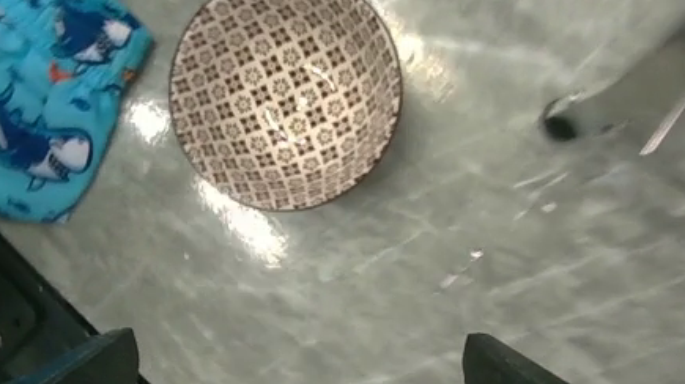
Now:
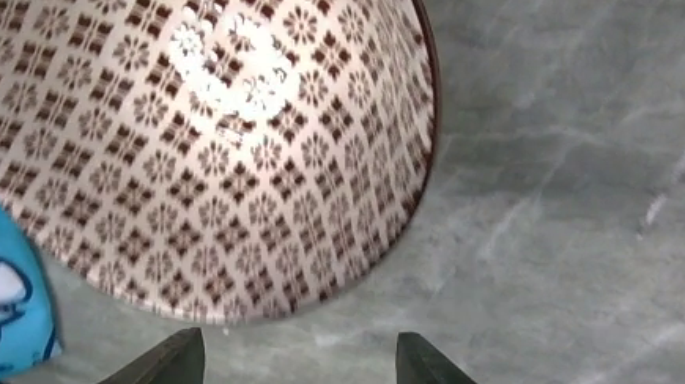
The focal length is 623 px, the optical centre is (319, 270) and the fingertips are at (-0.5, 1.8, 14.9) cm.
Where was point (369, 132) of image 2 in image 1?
[342, 164]
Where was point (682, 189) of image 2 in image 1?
[463, 276]
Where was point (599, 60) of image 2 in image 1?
[450, 194]
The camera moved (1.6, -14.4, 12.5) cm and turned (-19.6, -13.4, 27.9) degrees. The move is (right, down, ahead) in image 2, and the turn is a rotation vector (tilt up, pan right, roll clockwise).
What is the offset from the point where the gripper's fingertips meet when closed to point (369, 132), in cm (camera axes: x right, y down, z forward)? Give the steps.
Match in image 1: (342, 164)
Lens distortion: small
Without the rotation = (342, 164) rotated by (19.6, 13.4, -27.9) degrees = (381, -114)
Disparity in y = -114 - 132 = -246 px
Pixels from centre = -114 - 270 = -384 px
Depth = (focal length * move down - pixels from centre * move ahead) / disparity = (623 * (-14.4) - (-384) * 12.5) / (-246) = (-8971.2 - (-4800)) / (-246) = -4171.2 / (-246) = 17.0 cm
Right of the camera = (x - centre x) * depth / focal length = (369 - 319) * 17.0 / 623 = 1.4 cm
Down from the camera = (y - centre y) * depth / focal length = (132 - 270) * 17.0 / 623 = -3.8 cm
From the fingertips = (right, down, depth) - fingertips = (1.4, -3.8, 17.0) - (-0.5, 1.8, 14.9) = (1.9, -5.6, 2.1) cm
Between the fingers? no
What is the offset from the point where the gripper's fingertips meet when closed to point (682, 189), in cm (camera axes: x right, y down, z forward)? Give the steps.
Match in image 1: (463, 276)
Lens distortion: small
Without the rotation = (463, 276) rotated by (19.6, 13.4, -27.9) degrees = (569, -69)
Disparity in y = -69 - 189 = -258 px
Pixels from centre = -69 - 270 = -339 px
Depth = (focal length * move down - pixels from centre * move ahead) / disparity = (623 * (-14.4) - (-339) * 12.5) / (-258) = (-8971.2 - (-4237.5)) / (-258) = -4733.7 / (-258) = 18.3 cm
Right of the camera = (x - centre x) * depth / focal length = (682 - 319) * 18.3 / 623 = 10.7 cm
Down from the camera = (y - centre y) * depth / focal length = (189 - 270) * 18.3 / 623 = -2.4 cm
From the fingertips = (right, down, depth) - fingertips = (10.7, -2.4, 18.3) - (-0.5, 1.8, 14.9) = (11.2, -4.2, 3.4) cm
Between the fingers? no
